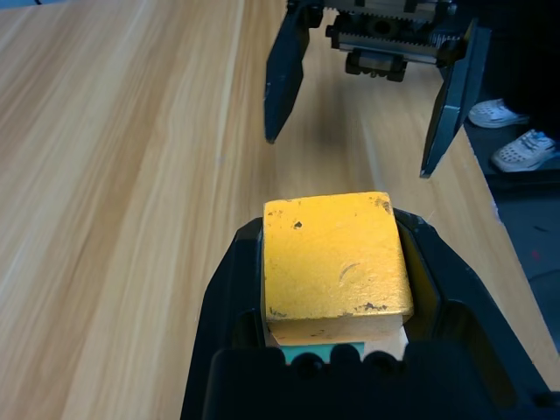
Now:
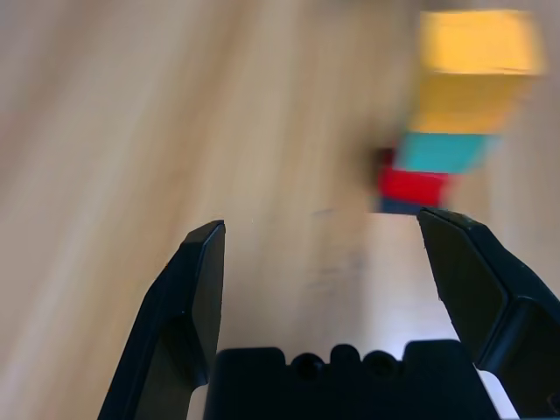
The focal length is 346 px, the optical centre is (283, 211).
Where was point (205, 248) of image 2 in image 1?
on the gripper
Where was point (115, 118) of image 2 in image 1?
out of view
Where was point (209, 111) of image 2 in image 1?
[71, 277]
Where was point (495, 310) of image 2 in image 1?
on the gripper
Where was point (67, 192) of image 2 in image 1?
out of view
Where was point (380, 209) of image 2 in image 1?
hidden
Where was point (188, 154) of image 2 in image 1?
[42, 337]
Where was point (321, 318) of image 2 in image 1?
out of view
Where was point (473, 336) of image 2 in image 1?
on the gripper
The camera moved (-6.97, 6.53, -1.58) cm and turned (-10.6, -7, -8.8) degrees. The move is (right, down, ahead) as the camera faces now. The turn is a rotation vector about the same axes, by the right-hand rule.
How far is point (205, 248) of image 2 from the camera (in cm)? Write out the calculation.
In image 1: it moves with the camera, so can't triangulate
Depth by eye ~ 10.0 cm
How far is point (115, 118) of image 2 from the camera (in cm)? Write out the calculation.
In image 1: out of view, so can't triangulate
Depth by eye ~ 31.5 cm
